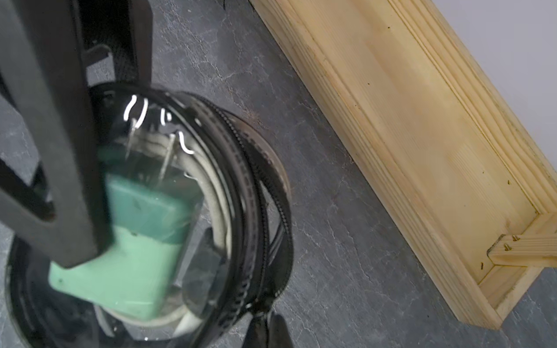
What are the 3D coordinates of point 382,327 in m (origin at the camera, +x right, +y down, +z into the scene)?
(0.130, 0.179, 0.384)

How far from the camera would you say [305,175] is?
1.312ft

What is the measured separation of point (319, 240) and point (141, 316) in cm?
31.2

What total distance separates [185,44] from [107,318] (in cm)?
37.0

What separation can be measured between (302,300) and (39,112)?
34.7 centimetres

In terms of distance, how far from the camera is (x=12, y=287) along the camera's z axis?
0.314ft

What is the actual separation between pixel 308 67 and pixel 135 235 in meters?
0.364

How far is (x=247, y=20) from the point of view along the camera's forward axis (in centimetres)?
42.9

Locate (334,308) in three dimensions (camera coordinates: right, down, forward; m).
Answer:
(0.068, 0.153, 0.372)

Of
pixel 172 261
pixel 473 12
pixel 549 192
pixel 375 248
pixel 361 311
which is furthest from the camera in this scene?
pixel 473 12

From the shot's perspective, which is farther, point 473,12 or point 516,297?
point 473,12

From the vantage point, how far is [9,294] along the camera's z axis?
0.311 ft

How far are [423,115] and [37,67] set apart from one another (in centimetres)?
49.8

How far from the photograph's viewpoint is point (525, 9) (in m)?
0.444

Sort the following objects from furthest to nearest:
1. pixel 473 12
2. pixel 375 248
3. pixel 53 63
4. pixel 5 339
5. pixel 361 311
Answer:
pixel 473 12 → pixel 375 248 → pixel 361 311 → pixel 5 339 → pixel 53 63

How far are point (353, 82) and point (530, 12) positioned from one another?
0.868 feet

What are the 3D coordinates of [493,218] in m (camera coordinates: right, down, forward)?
(0.319, 0.061, 0.462)

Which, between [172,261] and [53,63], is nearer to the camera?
[53,63]

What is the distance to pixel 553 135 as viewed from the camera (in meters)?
0.471

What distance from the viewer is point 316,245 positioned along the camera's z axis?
0.383 metres

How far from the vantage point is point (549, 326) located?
45.5 cm

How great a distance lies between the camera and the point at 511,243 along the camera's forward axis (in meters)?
0.436

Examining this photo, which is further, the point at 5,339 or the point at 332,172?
the point at 332,172
